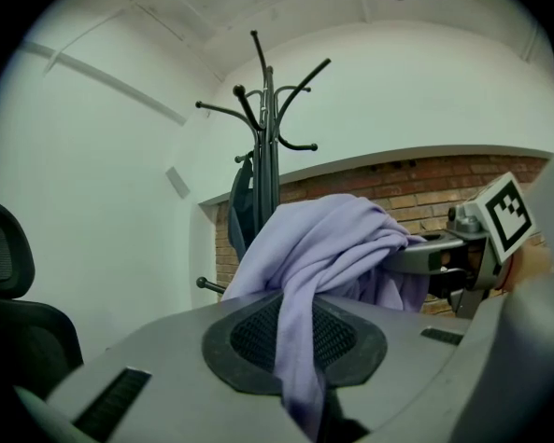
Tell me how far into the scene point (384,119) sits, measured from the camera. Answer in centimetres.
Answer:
39.9
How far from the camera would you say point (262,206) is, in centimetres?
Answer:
26.7
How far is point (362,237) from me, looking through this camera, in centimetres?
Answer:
9.9
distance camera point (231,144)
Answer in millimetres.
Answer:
820
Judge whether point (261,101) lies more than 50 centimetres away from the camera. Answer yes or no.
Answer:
no
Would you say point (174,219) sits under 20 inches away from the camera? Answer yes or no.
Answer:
no
